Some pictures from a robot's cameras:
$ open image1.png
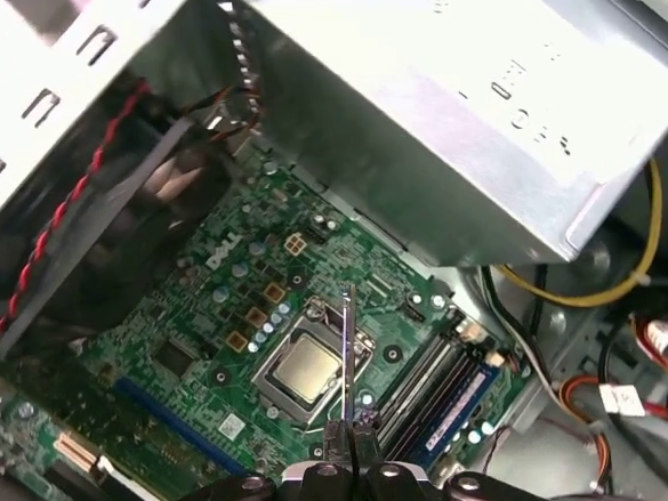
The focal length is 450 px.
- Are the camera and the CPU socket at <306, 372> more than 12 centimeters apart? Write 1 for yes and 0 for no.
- 1
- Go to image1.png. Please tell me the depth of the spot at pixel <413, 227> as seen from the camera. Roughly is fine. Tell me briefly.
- About 24 centimeters.
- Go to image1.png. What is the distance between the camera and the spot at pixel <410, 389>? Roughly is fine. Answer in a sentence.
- That's 28 centimeters.
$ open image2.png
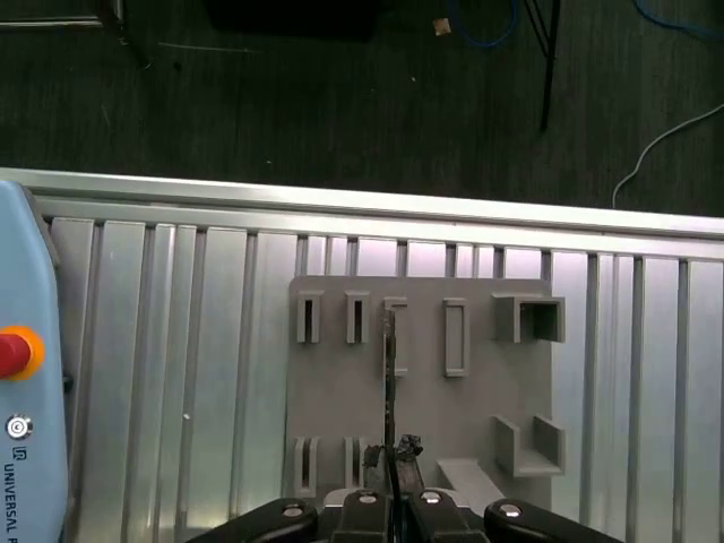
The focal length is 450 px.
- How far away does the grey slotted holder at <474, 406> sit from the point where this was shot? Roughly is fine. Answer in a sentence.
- It's about 35 centimeters away.
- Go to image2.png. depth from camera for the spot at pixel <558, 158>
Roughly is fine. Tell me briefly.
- 120 centimeters or so.
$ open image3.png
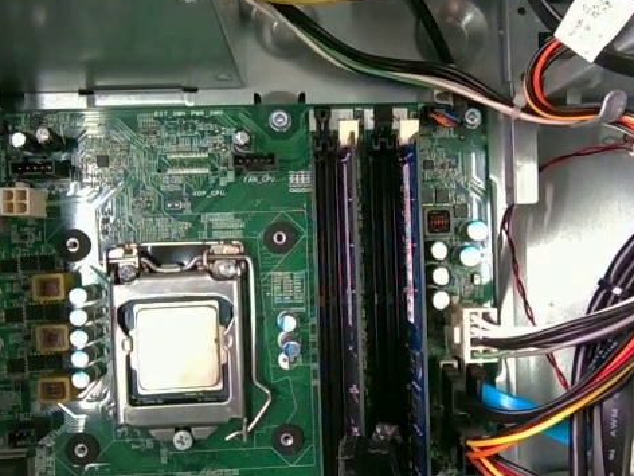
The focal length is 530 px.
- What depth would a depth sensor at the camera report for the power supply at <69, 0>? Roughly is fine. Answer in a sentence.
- It's 13 centimeters away.
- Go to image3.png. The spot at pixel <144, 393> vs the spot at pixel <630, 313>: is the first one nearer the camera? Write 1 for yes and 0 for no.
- 0
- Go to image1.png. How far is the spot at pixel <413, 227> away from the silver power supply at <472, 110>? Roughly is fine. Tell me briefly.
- roughly 10 centimeters
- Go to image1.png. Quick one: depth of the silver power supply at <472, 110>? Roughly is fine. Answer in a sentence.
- It's roughly 14 centimeters from the lens.
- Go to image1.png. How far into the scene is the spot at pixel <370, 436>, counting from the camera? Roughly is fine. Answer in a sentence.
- It's 13 centimeters away.
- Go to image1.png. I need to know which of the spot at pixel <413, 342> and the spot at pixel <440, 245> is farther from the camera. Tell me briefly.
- Looks like the spot at pixel <413, 342>.
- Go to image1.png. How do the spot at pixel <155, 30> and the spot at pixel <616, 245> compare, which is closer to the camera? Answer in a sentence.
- It's the spot at pixel <155, 30>.
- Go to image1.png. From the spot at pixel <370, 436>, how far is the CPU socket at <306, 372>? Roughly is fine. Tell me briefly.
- Looks like 14 centimeters.
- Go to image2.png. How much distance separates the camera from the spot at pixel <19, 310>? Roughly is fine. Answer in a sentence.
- That's 30 centimeters.
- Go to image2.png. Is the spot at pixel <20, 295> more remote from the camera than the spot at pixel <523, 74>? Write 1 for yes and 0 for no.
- 0
